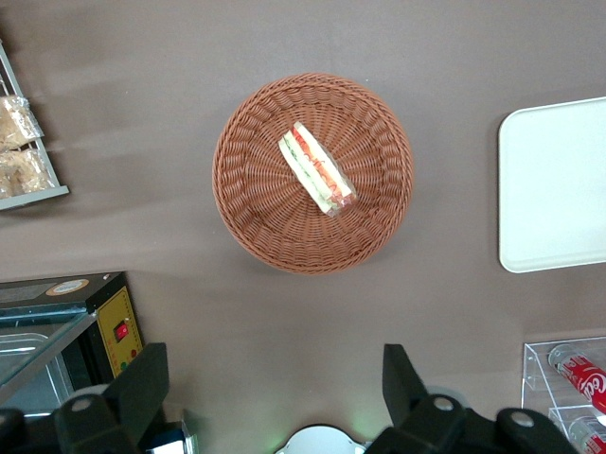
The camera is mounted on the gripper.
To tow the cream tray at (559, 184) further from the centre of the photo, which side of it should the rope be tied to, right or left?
right

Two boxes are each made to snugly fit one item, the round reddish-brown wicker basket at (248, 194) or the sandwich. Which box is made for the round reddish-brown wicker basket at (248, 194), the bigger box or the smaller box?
the bigger box

